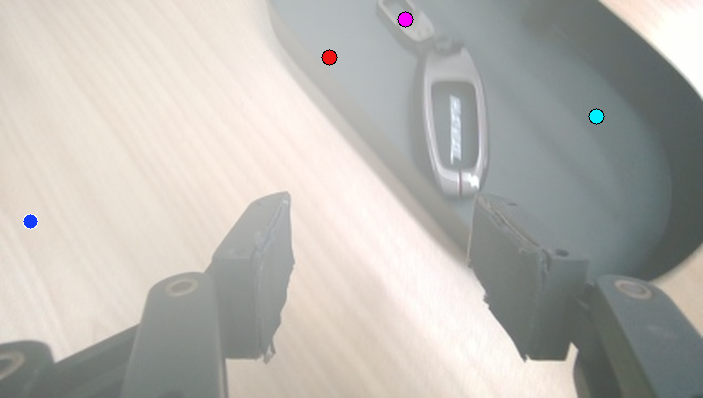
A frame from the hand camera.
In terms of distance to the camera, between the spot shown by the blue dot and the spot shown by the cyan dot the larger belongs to the spot shown by the cyan dot.
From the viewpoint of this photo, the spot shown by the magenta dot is 9.0 in away.
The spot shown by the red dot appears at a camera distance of 8.8 in.
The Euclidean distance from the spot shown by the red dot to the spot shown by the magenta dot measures 2.2 in.
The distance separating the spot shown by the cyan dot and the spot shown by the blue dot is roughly 12.8 in.
